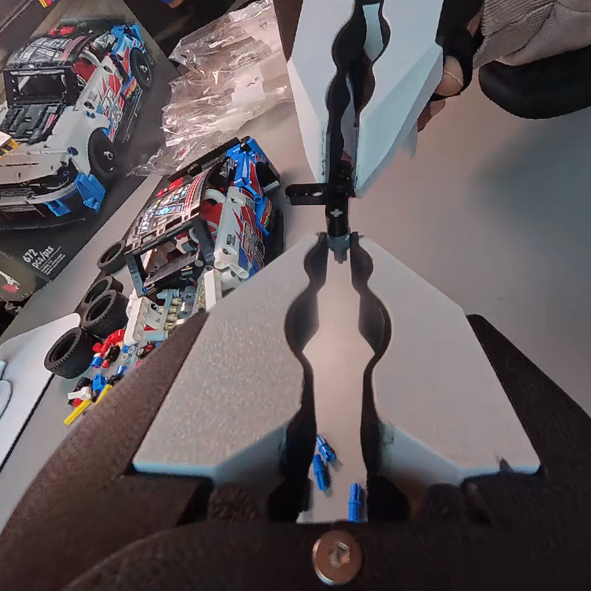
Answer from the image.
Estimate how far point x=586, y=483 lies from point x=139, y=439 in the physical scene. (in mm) 71 millimeters
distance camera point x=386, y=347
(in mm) 86 millimeters
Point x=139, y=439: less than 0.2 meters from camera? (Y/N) Y
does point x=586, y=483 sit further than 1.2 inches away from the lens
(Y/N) Y
